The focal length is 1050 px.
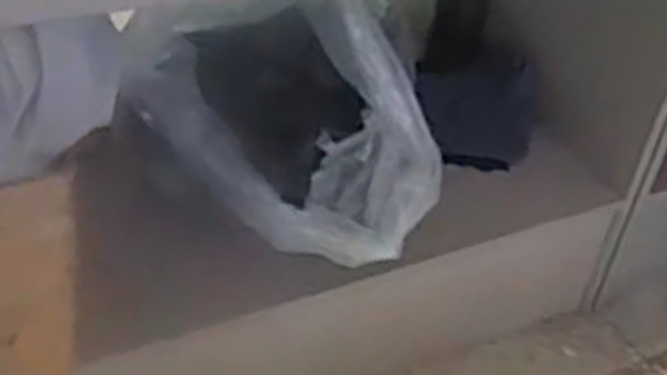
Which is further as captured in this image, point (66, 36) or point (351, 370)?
point (351, 370)

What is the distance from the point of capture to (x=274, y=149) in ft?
4.048

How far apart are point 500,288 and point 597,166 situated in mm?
220

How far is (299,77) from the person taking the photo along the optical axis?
1.210m

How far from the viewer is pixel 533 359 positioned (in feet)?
5.102

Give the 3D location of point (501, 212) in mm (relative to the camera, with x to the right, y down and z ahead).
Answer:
(237, 36, 1505)

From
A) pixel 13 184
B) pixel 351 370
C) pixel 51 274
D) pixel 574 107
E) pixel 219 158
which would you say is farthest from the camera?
pixel 574 107

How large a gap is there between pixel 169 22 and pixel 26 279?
1.099 ft

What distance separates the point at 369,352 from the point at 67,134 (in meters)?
0.635

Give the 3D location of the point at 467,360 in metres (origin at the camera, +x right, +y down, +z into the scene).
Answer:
(0.193, 0.251, 1.530)

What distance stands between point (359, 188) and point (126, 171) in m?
0.295

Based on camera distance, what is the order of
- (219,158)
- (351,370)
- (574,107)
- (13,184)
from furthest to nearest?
(574,107)
(351,370)
(219,158)
(13,184)

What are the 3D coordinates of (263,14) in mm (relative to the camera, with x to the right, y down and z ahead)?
(-79, -195, 1179)

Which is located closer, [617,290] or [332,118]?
[332,118]

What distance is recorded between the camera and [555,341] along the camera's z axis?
1.584 meters

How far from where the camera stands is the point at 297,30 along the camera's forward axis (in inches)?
46.83

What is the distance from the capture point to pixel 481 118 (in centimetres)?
165.9

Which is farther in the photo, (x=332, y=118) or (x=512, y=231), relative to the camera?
(x=512, y=231)

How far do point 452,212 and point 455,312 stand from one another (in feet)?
0.469

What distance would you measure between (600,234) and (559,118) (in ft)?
0.611

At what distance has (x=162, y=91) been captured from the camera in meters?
1.155

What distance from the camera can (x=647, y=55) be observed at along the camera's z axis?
146.0 centimetres

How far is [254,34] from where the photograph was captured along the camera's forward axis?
46.82 inches
